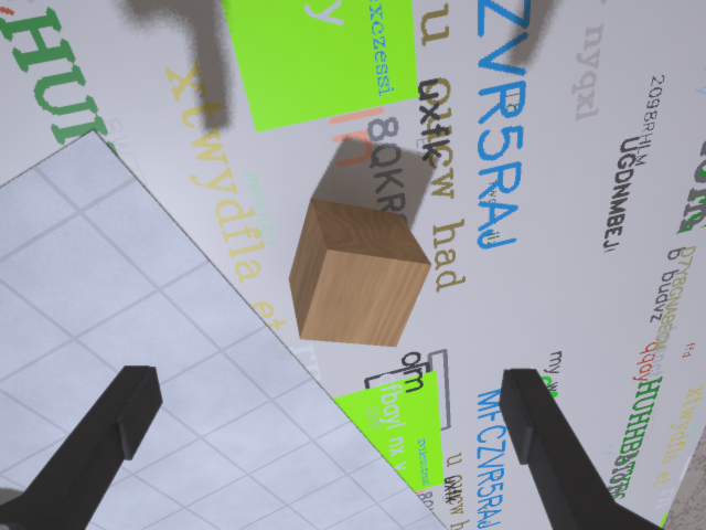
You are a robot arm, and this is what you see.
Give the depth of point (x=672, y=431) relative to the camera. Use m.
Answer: about 0.340 m
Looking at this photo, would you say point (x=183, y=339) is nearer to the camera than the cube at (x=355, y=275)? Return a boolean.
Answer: false
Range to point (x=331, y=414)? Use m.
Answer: about 0.255 m
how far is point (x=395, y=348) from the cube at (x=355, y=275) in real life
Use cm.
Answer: about 8.6 cm
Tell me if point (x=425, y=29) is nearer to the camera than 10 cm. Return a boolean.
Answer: false
